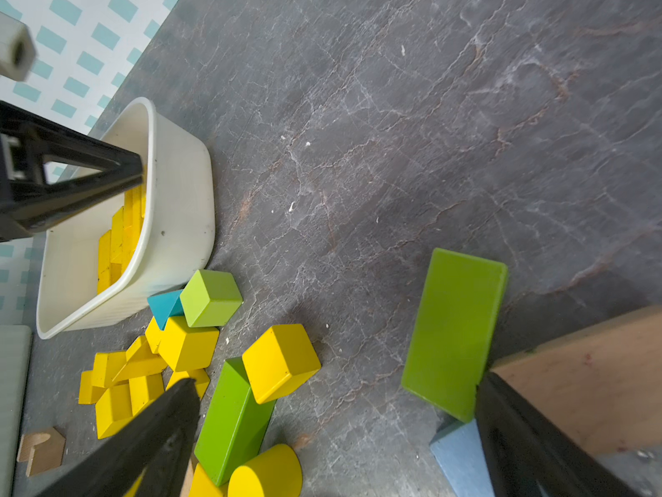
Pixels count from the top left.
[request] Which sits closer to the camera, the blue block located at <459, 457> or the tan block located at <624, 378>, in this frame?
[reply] The tan block.
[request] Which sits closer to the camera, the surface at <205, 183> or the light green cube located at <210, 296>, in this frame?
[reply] The light green cube located at <210, 296>.
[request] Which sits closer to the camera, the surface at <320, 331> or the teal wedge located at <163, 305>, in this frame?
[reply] The surface at <320, 331>.
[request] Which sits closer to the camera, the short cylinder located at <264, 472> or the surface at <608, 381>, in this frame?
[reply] The surface at <608, 381>.
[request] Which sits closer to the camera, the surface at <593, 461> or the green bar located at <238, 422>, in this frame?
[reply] The surface at <593, 461>.
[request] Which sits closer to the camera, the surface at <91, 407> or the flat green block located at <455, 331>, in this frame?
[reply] The flat green block located at <455, 331>.
